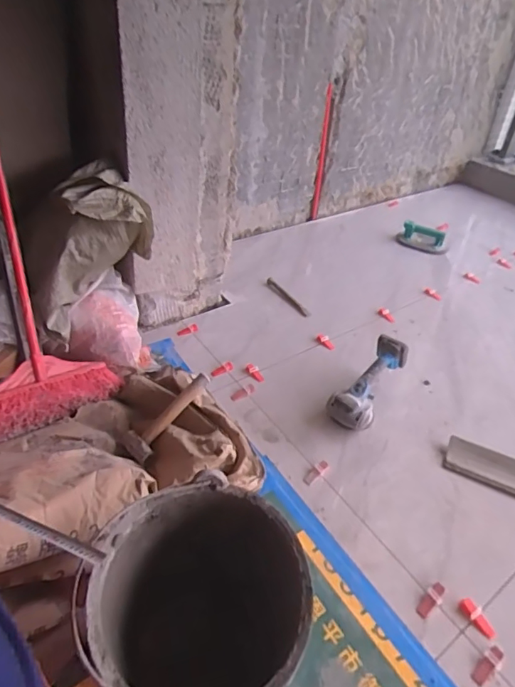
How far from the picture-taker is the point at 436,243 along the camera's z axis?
2.130 metres

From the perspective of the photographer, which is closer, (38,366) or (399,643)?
(399,643)

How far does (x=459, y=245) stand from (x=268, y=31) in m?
1.279

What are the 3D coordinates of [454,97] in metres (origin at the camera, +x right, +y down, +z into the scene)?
(1.025, -1.286, 2.332)

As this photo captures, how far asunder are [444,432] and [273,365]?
1.642ft

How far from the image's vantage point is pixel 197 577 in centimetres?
80.4

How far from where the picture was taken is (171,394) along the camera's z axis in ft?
3.909

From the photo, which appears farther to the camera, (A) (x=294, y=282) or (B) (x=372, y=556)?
(A) (x=294, y=282)

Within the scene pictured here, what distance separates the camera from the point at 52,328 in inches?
46.39

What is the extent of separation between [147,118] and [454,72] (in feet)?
6.243

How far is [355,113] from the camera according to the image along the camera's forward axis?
2040 mm

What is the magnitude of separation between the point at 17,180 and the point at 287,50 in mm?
1087

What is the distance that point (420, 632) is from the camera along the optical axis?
3.048ft

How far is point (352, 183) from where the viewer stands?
227.8 cm

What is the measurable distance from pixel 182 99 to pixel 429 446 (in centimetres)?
107.2

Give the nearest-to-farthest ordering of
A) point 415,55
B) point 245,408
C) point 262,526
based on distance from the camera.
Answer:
point 262,526 → point 245,408 → point 415,55

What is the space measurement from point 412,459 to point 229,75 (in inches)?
43.41

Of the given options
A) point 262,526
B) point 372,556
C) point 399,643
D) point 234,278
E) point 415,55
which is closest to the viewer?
point 262,526

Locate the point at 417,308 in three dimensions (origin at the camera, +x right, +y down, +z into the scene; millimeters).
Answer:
(591, -137, 1745)

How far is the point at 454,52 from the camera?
219.6 cm

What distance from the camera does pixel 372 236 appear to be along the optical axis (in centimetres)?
216.9

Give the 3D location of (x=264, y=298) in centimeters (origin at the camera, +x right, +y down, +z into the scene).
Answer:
(2.4, -17.1, 171.2)

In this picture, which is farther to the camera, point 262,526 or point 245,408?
point 245,408
